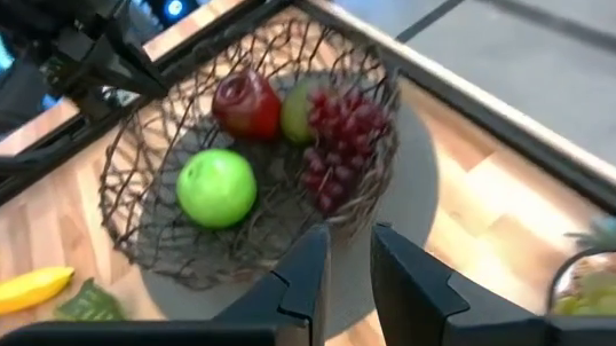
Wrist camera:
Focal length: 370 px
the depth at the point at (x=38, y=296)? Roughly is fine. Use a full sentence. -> Relative to the camera, the point at (x=38, y=296) sits at a depth of 46 centimetres.
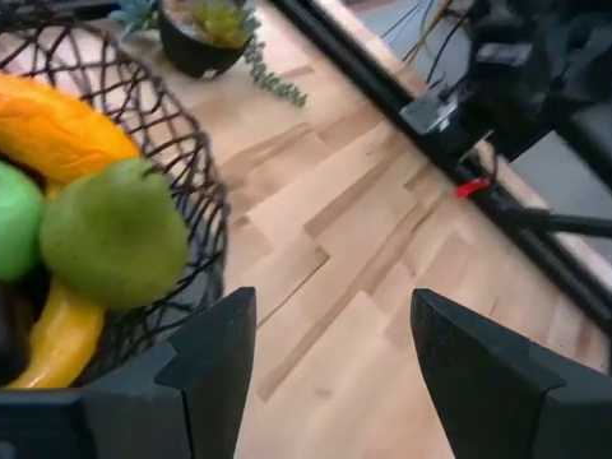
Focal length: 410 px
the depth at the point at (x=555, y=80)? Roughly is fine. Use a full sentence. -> Relative to the camera, the point at (x=555, y=80) sits at a depth of 33 centimetres.
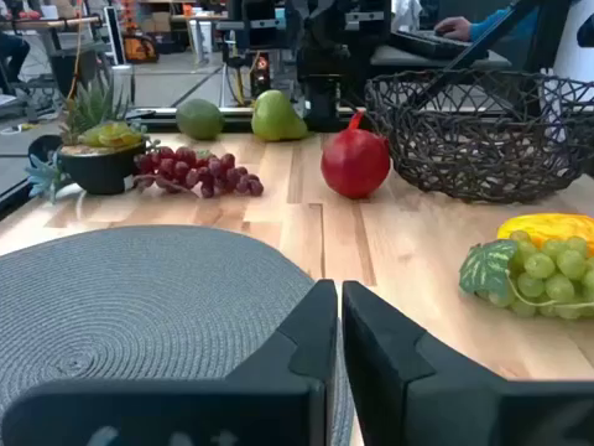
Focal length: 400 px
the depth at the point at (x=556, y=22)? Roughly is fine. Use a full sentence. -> Relative to the camera, the point at (x=556, y=22) sits at a depth of 63 centimetres.
